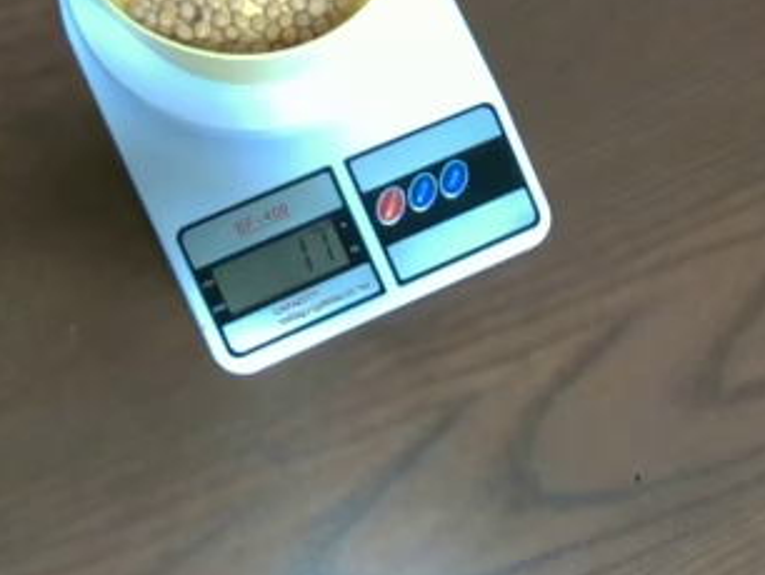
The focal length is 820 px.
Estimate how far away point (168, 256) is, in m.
0.315
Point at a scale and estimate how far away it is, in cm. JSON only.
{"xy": [336, 181], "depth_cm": 32.5}
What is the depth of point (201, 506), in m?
0.327
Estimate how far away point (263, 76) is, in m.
0.285
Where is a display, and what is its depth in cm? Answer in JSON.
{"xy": [296, 261], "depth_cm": 32.3}
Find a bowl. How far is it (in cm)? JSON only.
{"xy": [286, 63], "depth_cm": 27.5}
